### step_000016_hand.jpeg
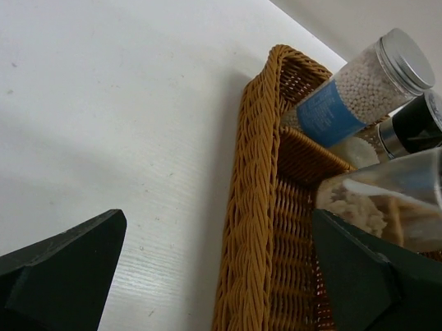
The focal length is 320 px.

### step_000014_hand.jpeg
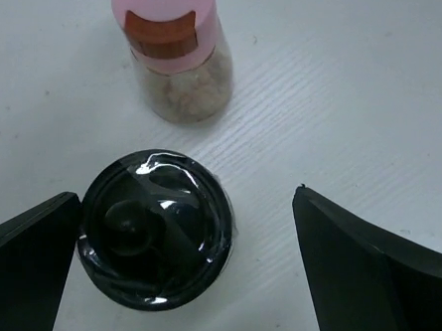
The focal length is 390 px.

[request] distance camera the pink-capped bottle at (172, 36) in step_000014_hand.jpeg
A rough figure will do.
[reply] 16 centimetres.
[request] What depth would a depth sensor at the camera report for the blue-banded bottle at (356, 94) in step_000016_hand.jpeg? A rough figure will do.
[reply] 27 centimetres.
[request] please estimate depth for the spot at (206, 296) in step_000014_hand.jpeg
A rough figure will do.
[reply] 25 centimetres.
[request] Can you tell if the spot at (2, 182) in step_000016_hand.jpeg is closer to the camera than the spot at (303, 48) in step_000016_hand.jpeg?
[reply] Yes.
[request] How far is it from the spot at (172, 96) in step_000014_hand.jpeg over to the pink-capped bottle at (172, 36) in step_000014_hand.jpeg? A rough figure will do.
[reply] 7 centimetres.
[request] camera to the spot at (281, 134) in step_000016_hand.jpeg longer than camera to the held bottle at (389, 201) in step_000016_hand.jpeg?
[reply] Yes.
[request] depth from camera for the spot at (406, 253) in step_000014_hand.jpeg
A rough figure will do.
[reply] 9 centimetres.
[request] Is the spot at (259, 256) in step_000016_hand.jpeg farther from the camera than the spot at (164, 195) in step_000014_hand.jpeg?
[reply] Yes.
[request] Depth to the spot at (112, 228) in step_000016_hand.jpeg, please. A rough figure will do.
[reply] 13 centimetres.
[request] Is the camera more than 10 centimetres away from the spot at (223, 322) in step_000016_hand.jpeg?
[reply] Yes.
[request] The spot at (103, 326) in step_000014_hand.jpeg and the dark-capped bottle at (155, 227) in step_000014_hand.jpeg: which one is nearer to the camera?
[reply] The dark-capped bottle at (155, 227) in step_000014_hand.jpeg.
